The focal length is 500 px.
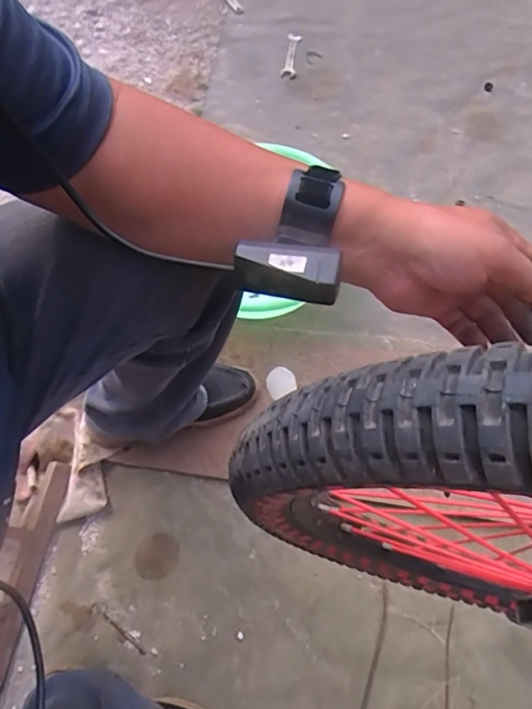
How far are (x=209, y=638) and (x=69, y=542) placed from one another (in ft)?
0.824

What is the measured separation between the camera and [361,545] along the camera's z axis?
0.472 metres

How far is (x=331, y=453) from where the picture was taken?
209 millimetres

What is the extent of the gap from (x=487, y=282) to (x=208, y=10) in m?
1.419

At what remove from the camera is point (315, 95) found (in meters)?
1.205

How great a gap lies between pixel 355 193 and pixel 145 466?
1.904 feet

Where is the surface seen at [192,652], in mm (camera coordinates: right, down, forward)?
(-99, 401, 671)

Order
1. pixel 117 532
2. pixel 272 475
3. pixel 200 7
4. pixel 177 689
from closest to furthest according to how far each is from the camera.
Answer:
pixel 272 475, pixel 177 689, pixel 117 532, pixel 200 7

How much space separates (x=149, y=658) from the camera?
2.189 feet

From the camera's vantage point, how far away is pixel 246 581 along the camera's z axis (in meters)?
0.708

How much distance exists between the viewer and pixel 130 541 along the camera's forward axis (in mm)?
740

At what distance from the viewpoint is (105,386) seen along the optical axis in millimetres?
655

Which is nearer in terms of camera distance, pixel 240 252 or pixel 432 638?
pixel 240 252

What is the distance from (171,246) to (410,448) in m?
0.233

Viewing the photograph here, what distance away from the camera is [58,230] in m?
0.400

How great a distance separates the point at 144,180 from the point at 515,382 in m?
0.267

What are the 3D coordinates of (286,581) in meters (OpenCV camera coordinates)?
(0.028, 0.321, 0.706)

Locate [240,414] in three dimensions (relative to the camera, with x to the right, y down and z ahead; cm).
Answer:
(-4.0, 9.7, 80.6)

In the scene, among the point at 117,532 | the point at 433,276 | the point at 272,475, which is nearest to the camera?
the point at 272,475

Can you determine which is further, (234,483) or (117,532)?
(117,532)

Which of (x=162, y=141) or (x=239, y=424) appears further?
(x=239, y=424)

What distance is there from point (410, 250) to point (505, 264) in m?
0.059

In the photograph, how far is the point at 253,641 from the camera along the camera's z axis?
0.677 m
